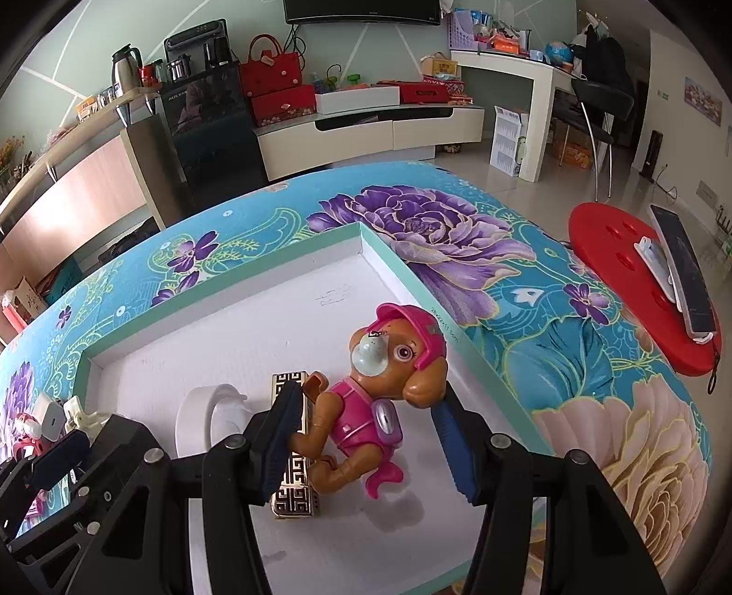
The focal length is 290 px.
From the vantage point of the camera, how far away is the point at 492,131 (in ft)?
5.245

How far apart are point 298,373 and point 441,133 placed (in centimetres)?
160.9

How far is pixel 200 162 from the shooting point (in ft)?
3.028

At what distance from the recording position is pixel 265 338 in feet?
0.618

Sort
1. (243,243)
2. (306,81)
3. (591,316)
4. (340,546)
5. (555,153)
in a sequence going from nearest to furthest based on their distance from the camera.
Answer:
(340,546) < (591,316) < (243,243) < (306,81) < (555,153)

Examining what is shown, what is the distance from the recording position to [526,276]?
0.206 meters

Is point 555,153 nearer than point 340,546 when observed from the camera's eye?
No

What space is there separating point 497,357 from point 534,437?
0.213 ft

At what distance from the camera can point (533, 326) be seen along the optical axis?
17.4 cm

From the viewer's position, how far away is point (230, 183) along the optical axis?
41.21 inches

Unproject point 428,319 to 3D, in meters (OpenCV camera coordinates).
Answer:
(0.024, 0.008, 0.108)

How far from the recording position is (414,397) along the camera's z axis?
9.5 cm

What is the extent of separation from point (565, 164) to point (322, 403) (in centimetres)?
252.1

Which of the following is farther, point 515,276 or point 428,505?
point 515,276

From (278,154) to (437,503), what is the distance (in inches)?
50.92

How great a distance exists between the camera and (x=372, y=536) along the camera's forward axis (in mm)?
101

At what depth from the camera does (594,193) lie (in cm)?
138.0

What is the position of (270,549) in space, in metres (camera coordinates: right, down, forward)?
(-0.049, 0.127, 0.095)

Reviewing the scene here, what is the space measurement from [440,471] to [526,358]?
89 mm

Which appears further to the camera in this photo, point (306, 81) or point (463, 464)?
point (306, 81)

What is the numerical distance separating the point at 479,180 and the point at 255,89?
3.973ft

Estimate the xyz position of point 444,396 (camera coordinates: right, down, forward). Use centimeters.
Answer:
(2.9, 3.6, 9.8)

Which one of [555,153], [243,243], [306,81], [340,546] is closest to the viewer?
[340,546]
